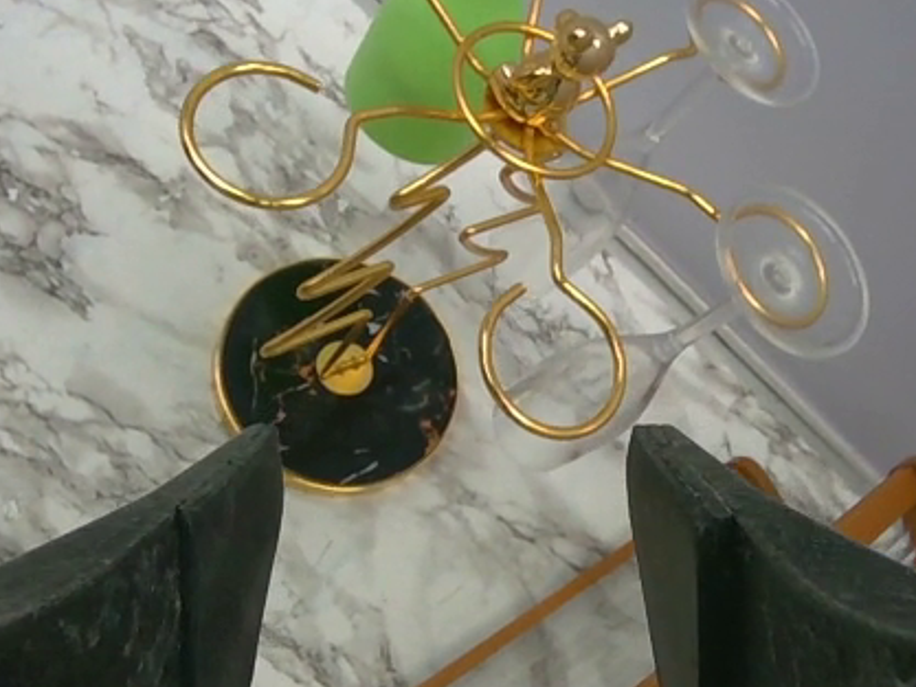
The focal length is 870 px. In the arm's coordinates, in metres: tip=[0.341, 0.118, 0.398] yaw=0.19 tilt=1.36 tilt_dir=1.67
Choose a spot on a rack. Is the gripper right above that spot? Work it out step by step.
Rack: at (526, 88)
Spot straight below the gripper: (199, 659)
Offset right in the image ≈ 0.055 m
Offset up in the image ≈ 0.164 m
Image right, in the arm's axes = (cos(yaw), sin(yaw)) = (cos(0.19), sin(0.19)) = (0.982, 0.189)
Image up, in the arm's axes = (-sin(yaw), cos(yaw)) = (-0.189, 0.982)
Move = offset right * image right + offset up * image up = 0.055 * (0.982, 0.189) + 0.164 * (-0.189, 0.982) = (0.023, 0.171) m
Target = tip + move = (0.341, 0.118) + (0.023, 0.171) = (0.364, 0.289) m
Distance to move = sqrt(0.023^2 + 0.171^2) = 0.173 m
Lined up (within 0.02 m)? 0.173 >= 0.02, so no
